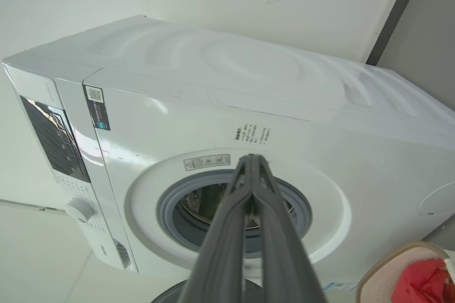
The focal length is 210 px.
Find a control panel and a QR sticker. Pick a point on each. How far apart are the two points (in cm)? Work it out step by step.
Control panel: at (54, 139), depth ≈ 33.7 cm
QR sticker: at (97, 107), depth ≈ 28.8 cm
Gap in the image plane ≈ 11.6 cm
Depth gap = 33.7 - 28.8 = 4.9 cm
Total distance = √(gap in the image plane² + depth gap²) = √(11.6² + 4.9²) = 12.6 cm
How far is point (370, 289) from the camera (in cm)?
52.3
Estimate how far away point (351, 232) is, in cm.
47.4
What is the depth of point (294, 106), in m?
0.326
